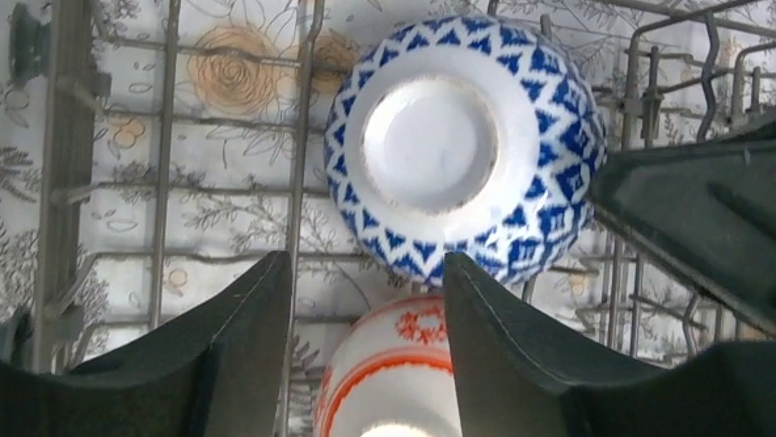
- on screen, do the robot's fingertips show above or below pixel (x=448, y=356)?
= above
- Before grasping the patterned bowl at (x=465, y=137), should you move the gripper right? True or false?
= true
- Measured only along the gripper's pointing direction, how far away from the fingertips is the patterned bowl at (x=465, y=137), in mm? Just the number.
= 50
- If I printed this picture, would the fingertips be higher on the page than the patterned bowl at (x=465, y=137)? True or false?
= false
